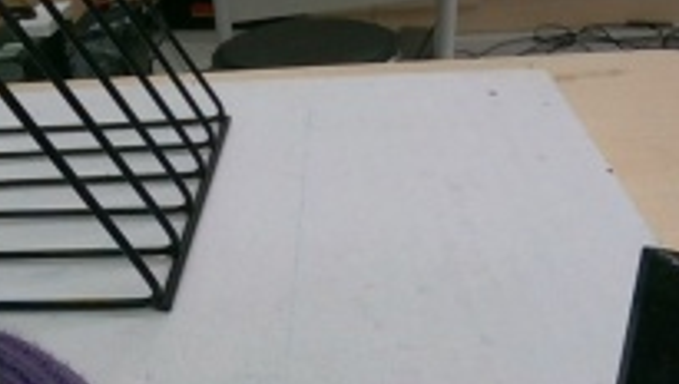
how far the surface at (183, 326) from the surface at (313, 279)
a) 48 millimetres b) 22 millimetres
a)
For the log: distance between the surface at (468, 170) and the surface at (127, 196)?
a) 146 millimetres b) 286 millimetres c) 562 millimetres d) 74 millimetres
a)
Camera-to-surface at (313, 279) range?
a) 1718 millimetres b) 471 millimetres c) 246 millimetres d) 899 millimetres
c)
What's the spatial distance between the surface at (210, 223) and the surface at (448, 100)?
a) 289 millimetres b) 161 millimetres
b)
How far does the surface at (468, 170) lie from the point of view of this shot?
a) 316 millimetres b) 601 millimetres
a)
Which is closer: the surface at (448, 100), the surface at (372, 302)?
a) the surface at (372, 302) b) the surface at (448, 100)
a)
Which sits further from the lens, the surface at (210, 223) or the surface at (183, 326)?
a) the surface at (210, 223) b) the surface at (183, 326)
a)
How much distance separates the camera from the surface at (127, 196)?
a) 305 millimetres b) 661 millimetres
a)
